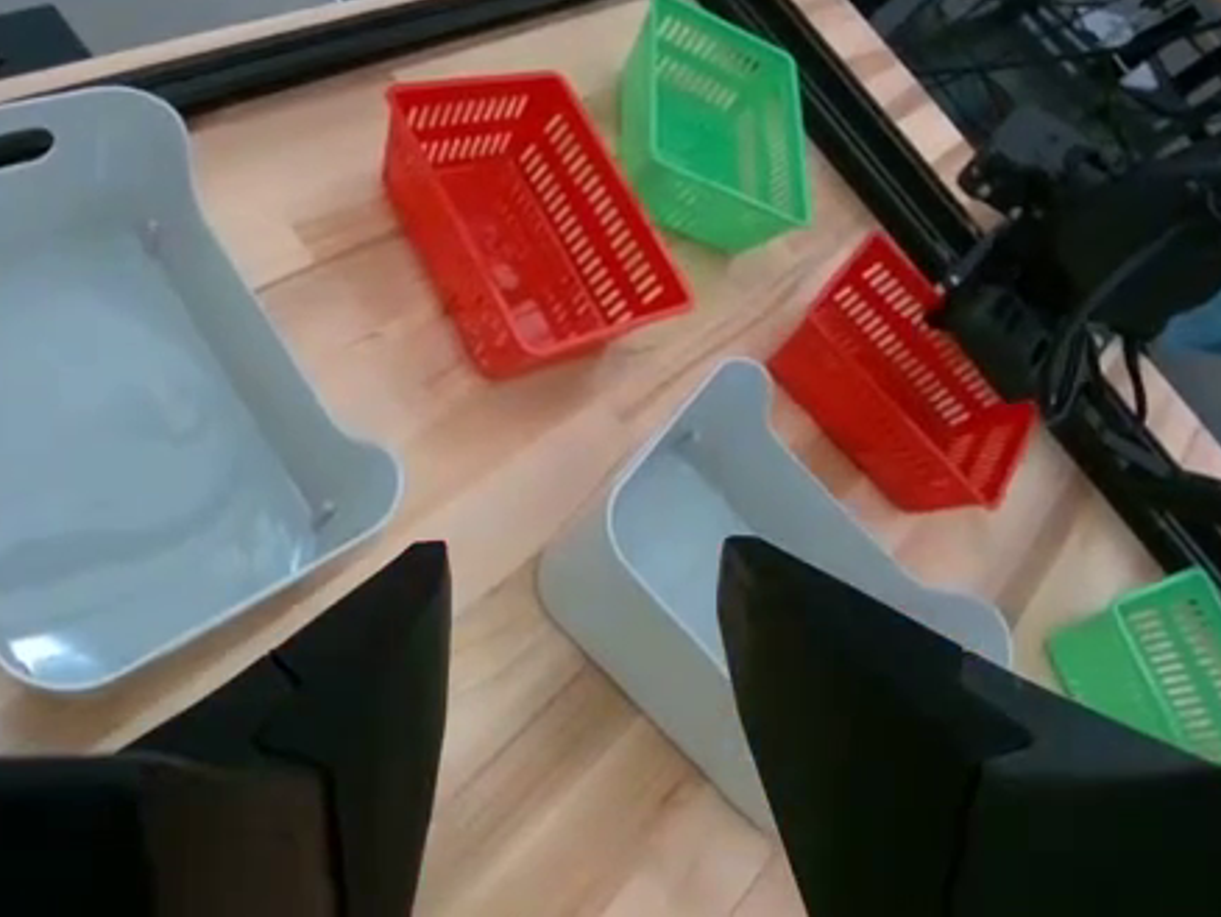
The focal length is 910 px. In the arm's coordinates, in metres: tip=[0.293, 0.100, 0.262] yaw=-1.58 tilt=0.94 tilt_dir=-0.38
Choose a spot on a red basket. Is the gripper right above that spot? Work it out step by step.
Red basket: pixel (553, 271)
Spot straight below the gripper: (191, 804)
Gap right in the picture ≈ 0.145 m
Gap up in the picture ≈ 0.277 m
Picture right, in the arm's axes = (cos(yaw), sin(yaw)) = (cos(-1.58), sin(-1.58)) = (-0.009, -1.000)
Picture up, in the arm's axes = (-sin(yaw), cos(yaw)) = (1.000, -0.009)
Move = gap right × picture right + gap up × picture up = 0.145 × (-0.009, -1.000) + 0.277 × (1.000, -0.009) = (0.276, -0.147) m
Target = tip + move = (0.293, 0.100) + (0.276, -0.147) = (0.569, -0.047) m
Length of the move = √(0.276² + (-0.147)²) = 0.313 m
Lined up (within 0.02 m)? 0.313 ≥ 0.02, so no
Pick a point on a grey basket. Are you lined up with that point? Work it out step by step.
Grey basket: pixel (132, 472)
Spot straight below the gripper: (191, 804)
Gap right in the picture ≈ -0.043 m
Gap up in the picture ≈ 0.120 m
Picture right, in the arm's axes = (cos(yaw), sin(yaw)) = (cos(-1.58), sin(-1.58)) = (-0.009, -1.000)
Picture up, in the arm's axes = (-sin(yaw), cos(yaw)) = (1.000, -0.009)
Move = gap right × picture right + gap up × picture up = -0.043 × (-0.009, -1.000) + 0.120 × (1.000, -0.009) = (0.120, 0.042) m
Target = tip + move = (0.293, 0.100) + (0.120, 0.042) = (0.413, 0.142) m
Length of the move = √(0.120² + 0.042²) = 0.127 m
Lined up (within 0.02 m)? 0.127 ≥ 0.02, so no
